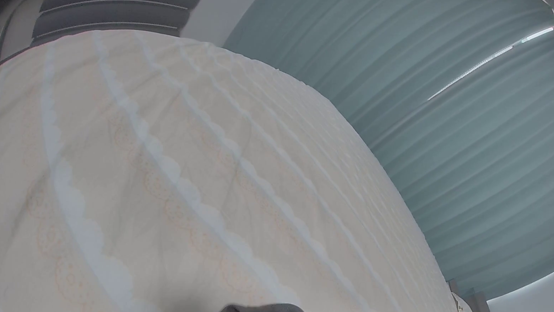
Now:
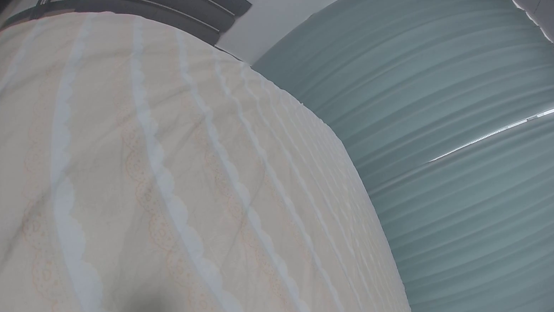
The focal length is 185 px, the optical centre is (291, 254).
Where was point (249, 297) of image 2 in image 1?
[255, 236]
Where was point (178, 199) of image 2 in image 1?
[168, 158]
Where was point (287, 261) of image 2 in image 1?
[290, 203]
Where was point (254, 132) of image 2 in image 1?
[232, 96]
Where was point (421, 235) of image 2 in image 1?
[432, 180]
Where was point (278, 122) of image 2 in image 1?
[256, 86]
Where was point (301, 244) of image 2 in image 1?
[303, 187]
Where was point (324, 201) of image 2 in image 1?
[320, 151]
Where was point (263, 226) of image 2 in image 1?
[259, 173]
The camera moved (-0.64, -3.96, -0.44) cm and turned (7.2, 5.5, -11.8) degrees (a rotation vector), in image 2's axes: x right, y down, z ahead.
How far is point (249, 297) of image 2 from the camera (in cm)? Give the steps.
In image 1: (255, 236)
Lens distortion: small
With the camera's turn undone = (255, 236) rotated by (-7.2, -5.5, 11.8) degrees = (239, 250)
Parallax in y = 250 - 297 = -47 px
Pixels from centre = 250 - 254 = -4 px
Depth = (focal length * move down - pixels from centre * move ahead) / parallax = (185 * (-3.96) - (-4) * (-0.44)) / (-47) = (-732.6 - 1.76) / (-47) = -734.36 / (-47) = 15.6 cm
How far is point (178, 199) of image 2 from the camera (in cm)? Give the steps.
In image 1: (168, 158)
Lens distortion: too large to triangulate
Depth: about 12.6 cm
